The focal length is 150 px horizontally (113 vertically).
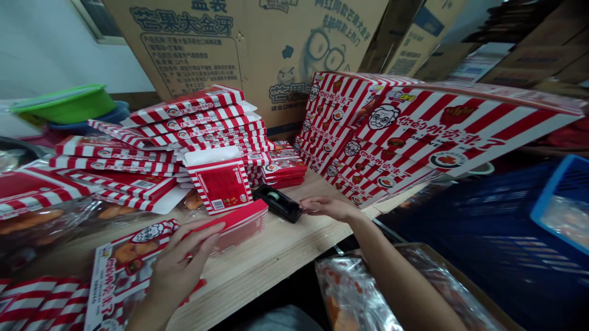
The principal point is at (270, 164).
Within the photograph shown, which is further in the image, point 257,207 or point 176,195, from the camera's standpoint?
point 176,195

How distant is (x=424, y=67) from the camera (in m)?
2.078

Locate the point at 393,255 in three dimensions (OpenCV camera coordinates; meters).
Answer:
(0.208, 0.205, 0.245)

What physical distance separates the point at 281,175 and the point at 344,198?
9.87 inches

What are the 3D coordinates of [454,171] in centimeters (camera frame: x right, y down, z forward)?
(30.2, 1.6, 23.7)

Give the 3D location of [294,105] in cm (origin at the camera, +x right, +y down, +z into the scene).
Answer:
(9.2, -29.1, 54.0)

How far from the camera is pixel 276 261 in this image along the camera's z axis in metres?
0.331

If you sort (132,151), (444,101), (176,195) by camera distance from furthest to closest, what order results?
(176,195) → (132,151) → (444,101)

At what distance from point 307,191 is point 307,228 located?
0.147 meters

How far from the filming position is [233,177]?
38.0 cm

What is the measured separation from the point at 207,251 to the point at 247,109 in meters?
0.346

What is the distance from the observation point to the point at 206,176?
35.3 cm

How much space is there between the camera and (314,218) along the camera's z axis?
41.6 cm

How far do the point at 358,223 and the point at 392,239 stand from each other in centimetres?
65.8

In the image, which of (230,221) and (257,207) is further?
(257,207)

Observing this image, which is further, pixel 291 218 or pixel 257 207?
pixel 291 218

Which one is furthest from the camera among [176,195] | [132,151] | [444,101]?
[176,195]

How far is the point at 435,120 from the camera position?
8.82 inches

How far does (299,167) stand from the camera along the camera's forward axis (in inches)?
16.98

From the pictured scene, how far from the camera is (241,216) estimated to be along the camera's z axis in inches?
8.84

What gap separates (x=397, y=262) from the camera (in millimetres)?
241

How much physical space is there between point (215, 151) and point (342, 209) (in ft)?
1.116

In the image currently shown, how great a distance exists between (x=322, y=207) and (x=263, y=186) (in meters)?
0.180
